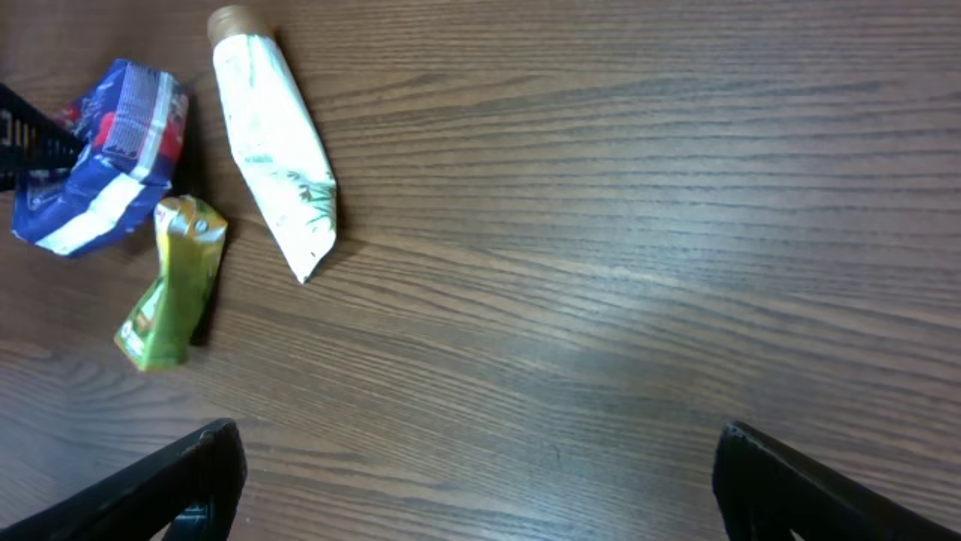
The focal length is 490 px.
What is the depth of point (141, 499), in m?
0.067
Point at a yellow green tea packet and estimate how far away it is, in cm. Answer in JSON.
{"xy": [152, 338], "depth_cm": 38.2}
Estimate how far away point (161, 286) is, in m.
0.372
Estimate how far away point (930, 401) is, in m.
0.246
